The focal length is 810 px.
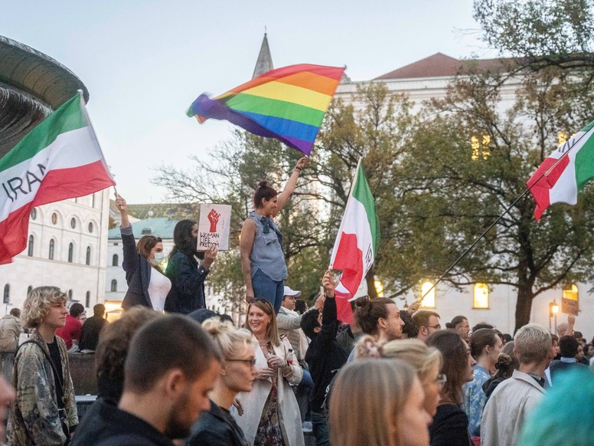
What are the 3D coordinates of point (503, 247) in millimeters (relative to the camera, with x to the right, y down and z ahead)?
(7836, 945, 30847)

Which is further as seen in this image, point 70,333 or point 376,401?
point 70,333

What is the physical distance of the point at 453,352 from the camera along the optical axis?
510 centimetres

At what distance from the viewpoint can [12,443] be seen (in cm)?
550

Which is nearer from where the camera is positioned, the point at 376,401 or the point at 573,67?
the point at 376,401

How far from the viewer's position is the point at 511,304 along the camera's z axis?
181 ft

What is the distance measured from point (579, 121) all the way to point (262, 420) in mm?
21709

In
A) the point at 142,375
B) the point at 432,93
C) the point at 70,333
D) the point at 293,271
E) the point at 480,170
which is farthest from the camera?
the point at 432,93

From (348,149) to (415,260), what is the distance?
8.11 m

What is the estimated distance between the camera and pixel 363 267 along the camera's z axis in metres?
9.06

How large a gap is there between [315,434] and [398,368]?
4.88m

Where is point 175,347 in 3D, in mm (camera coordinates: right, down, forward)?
(-428, 439, 2863)

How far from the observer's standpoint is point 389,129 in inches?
1460

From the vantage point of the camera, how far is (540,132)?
29692 millimetres

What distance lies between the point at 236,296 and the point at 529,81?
16.8 metres

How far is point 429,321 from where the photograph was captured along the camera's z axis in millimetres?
8774

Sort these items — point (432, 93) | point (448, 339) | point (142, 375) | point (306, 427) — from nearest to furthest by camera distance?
point (142, 375), point (448, 339), point (306, 427), point (432, 93)

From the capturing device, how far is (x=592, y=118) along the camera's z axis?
23.1 m

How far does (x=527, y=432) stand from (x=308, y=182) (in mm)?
34329

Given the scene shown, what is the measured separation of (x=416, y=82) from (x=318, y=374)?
59.9 m

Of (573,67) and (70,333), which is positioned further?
(573,67)

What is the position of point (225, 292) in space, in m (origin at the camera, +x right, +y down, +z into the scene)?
(-3.23, 3.12, 36.59)

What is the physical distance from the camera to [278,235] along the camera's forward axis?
8.55m
